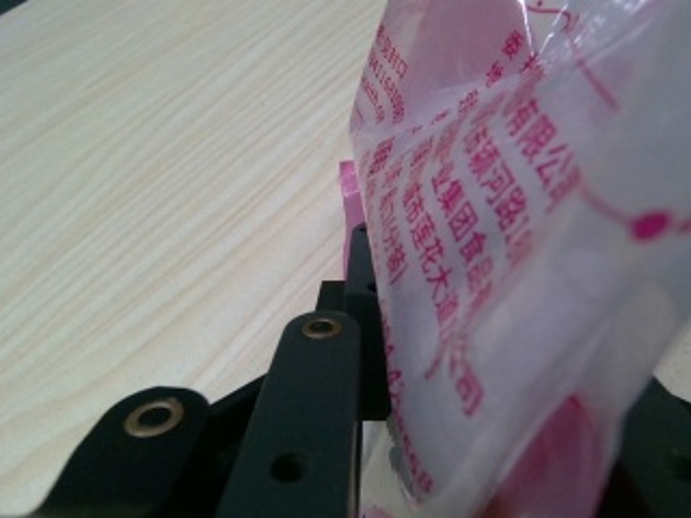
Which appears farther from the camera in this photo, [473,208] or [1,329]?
[1,329]

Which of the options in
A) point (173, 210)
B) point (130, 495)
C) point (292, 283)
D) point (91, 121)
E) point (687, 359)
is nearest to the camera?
point (130, 495)

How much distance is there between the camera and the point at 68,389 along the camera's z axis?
0.557 feet

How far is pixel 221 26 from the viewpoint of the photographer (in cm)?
29.0

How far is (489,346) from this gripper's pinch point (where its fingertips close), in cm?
5.0

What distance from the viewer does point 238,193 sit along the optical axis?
0.20 meters

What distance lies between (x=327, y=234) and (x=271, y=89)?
10.3 cm

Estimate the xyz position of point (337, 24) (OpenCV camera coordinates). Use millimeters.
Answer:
(-4, -130, 261)

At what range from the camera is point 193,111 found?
246 millimetres

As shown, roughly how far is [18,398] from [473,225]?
6.97 inches

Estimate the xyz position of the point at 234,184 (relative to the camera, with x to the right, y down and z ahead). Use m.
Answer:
(-0.047, -0.032, 0.207)

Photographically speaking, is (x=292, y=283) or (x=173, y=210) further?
(x=173, y=210)

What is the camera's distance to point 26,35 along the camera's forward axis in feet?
1.14

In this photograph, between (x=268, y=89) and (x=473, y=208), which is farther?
(x=268, y=89)

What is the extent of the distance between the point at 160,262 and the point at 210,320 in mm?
39

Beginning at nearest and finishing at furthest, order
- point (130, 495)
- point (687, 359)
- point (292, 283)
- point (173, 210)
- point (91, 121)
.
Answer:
point (130, 495), point (687, 359), point (292, 283), point (173, 210), point (91, 121)

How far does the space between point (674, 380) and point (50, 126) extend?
310 millimetres

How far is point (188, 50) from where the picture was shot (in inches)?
11.11

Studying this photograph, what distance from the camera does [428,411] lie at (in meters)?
0.07

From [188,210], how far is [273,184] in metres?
0.04

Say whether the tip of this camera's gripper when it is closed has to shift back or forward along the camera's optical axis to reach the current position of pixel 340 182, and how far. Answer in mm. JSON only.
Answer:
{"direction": "forward", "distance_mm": 78}

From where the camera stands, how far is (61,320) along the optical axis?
188 millimetres

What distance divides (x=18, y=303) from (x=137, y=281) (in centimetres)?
5.1

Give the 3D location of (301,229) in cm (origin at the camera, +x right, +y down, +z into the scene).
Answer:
(-1.6, -1.1, 18.3)

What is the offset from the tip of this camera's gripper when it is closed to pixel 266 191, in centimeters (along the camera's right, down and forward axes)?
(-5.3, -3.0, 9.0)

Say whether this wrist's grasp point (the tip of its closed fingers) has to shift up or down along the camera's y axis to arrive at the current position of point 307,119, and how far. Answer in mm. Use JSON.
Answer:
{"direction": "up", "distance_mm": 67}

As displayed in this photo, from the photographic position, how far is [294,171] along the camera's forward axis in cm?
20.3
